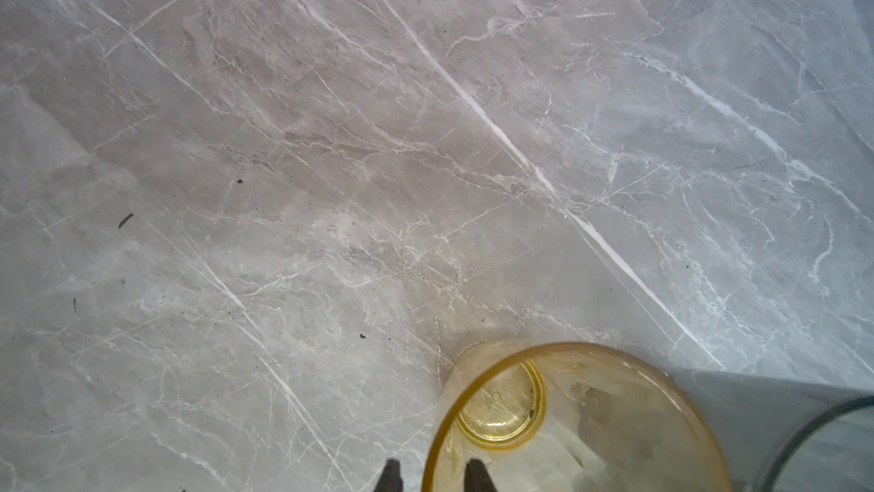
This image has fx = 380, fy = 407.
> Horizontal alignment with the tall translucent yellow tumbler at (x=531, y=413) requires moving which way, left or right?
right
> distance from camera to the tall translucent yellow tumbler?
23.5cm
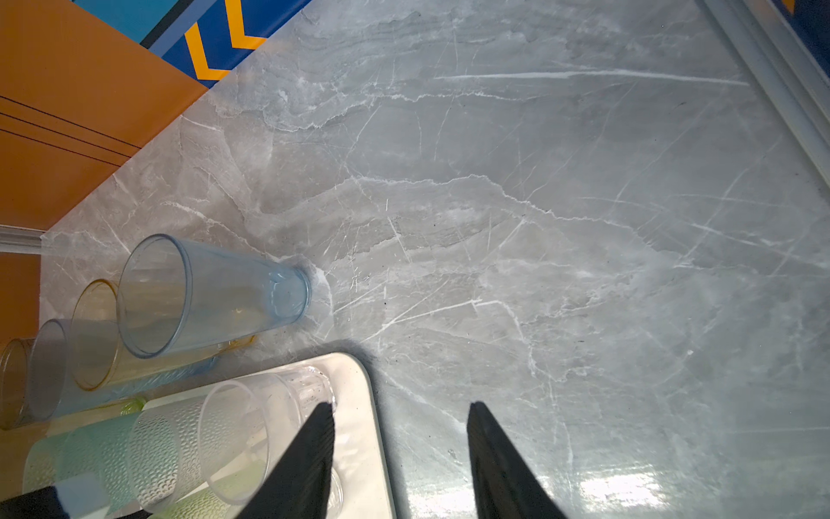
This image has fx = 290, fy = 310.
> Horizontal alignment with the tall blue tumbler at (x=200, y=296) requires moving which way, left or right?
left
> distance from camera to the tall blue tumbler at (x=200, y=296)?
20.2cm
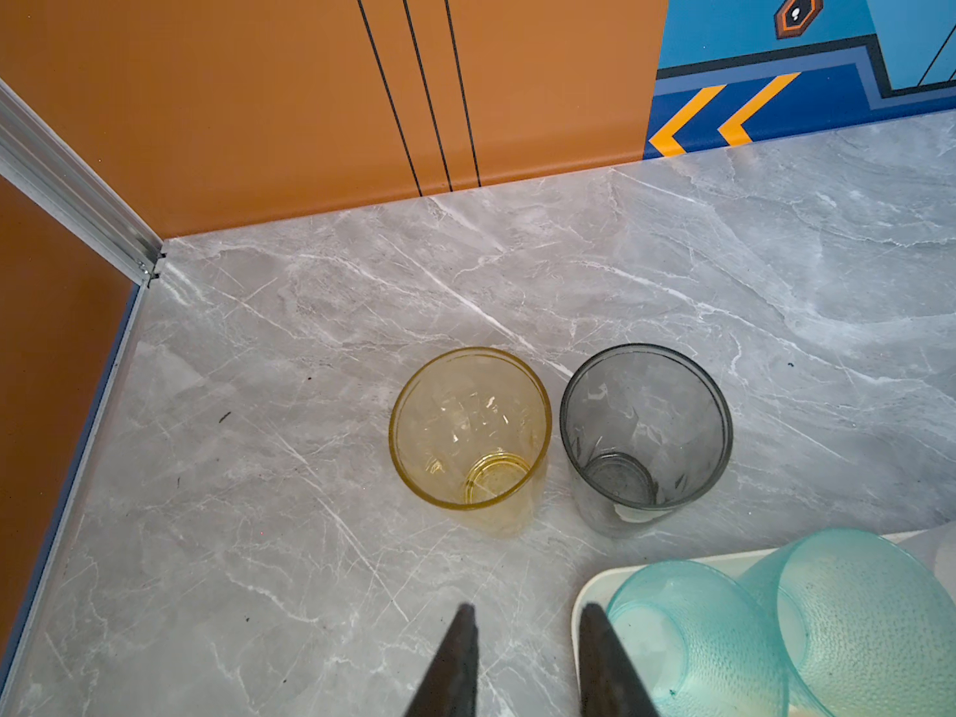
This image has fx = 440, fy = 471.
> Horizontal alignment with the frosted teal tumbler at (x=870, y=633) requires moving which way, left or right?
right
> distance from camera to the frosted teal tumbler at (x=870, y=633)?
18.7cm
